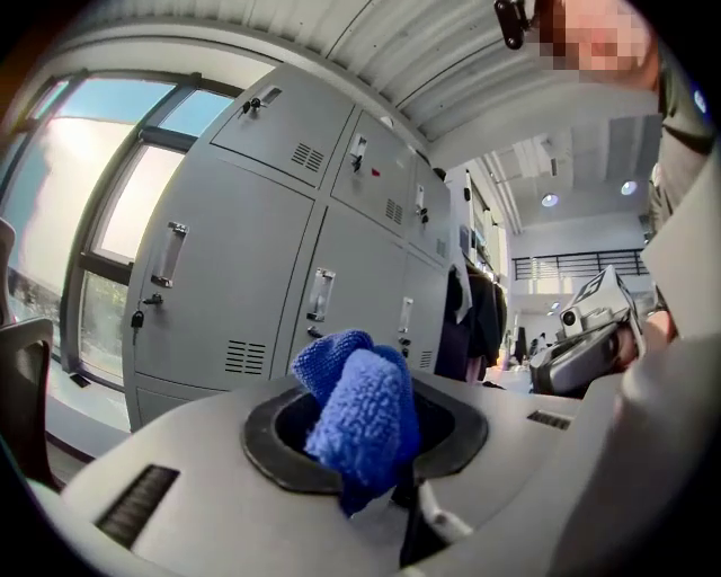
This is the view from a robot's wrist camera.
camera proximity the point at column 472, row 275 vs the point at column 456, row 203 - the point at column 472, row 275
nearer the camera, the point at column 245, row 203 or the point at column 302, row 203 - the point at column 245, row 203
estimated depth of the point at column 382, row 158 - 0.48 m
